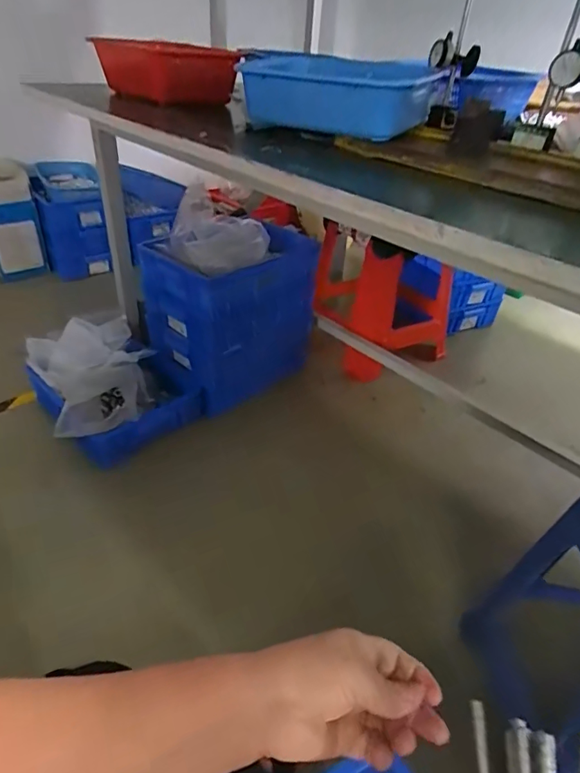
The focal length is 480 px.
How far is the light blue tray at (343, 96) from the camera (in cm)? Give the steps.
Opposite edges: (239, 62), (448, 77)
Actual size ≈ 30.3 cm
Apparent size = √((448 − 239)² + (77 − 62)²) = 210 px
Distance from the camera = focal length × actual size ÷ apparent size = 480 × 30.3 ÷ 210 = 69.3 cm
